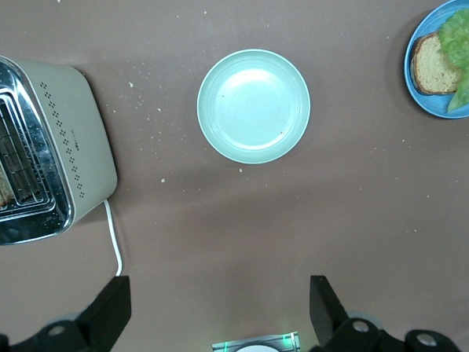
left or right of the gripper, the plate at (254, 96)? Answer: right
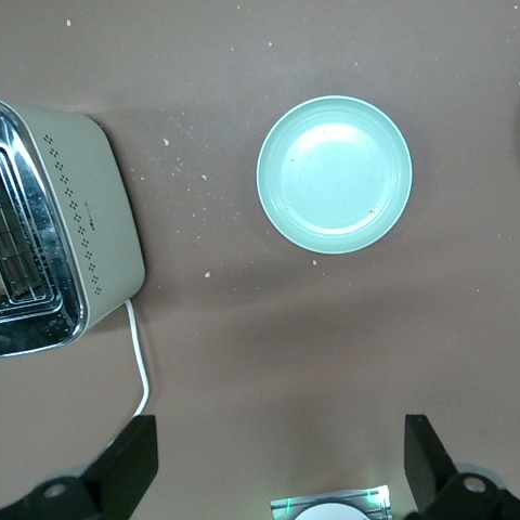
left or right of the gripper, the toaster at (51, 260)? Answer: left
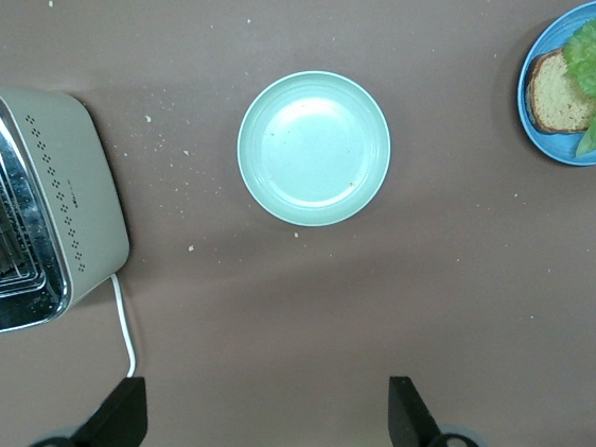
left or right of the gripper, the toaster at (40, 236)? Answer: left
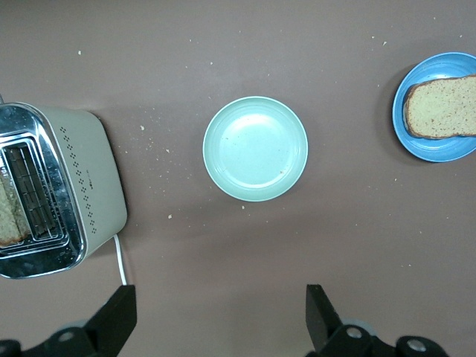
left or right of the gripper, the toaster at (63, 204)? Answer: left
